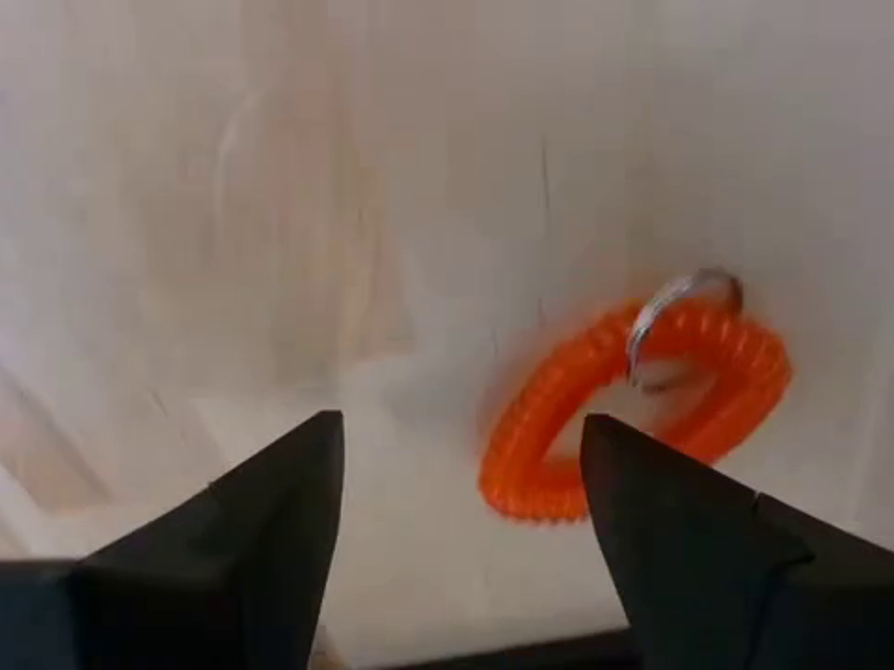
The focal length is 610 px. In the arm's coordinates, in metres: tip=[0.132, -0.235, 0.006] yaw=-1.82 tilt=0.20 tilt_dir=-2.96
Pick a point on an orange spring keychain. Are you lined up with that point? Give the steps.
Orange spring keychain: pixel (703, 334)
Spot straight below the gripper: (464, 399)
Gap right in the image ~ 0.042 m
Gap up in the image ~ 0.019 m
Image right, in the arm's axes = (cos(yaw), sin(yaw)) = (cos(-1.82), sin(-1.82)) = (-0.247, -0.969)
Image up, in the arm's axes = (-sin(yaw), cos(yaw)) = (0.969, -0.247)
Move = gap right * image right + gap up * image up = 0.042 * (-0.247, -0.969) + 0.019 * (0.969, -0.247) = (0.008, -0.045) m
Goal = tip + move = (0.132, -0.235) + (0.008, -0.045) = (0.140, -0.280) m
Distance to move = sqrt(0.008**2 + (-0.045)**2) = 0.046 m
Lined up (within 0.02 m)? 0.046 >= 0.02, so no
